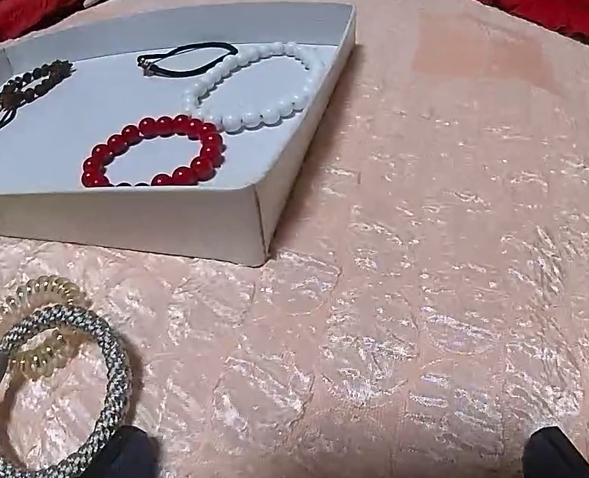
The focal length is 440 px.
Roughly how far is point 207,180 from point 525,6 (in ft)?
1.270

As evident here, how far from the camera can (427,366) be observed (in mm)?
117

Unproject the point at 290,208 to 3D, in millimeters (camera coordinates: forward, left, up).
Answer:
(168, 2, 12)

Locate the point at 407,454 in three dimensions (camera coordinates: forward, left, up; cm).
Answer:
(10.0, -2.9, -5.5)

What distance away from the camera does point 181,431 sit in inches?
4.31

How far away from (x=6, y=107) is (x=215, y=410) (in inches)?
12.17

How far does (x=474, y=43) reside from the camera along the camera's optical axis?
282 millimetres

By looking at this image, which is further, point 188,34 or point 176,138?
point 188,34

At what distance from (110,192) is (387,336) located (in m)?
0.100

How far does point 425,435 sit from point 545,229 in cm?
9.8

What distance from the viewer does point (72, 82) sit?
11.50 inches

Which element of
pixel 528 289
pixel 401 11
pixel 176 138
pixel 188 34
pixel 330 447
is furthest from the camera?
pixel 401 11

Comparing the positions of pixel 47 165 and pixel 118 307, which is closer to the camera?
pixel 118 307

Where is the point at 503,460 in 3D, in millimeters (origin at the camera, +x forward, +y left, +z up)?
(95, -55, -57)

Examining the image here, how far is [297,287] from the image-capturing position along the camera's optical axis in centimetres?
14.2

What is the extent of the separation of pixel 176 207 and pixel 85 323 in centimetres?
4.7

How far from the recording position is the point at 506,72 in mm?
250

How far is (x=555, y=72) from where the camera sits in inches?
10.27

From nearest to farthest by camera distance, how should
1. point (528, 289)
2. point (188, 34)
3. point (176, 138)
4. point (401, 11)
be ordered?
point (528, 289)
point (176, 138)
point (188, 34)
point (401, 11)

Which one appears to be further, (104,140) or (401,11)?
(401,11)

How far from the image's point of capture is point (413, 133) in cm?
20.0

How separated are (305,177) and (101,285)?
91mm

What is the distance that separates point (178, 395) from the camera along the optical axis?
11.8cm
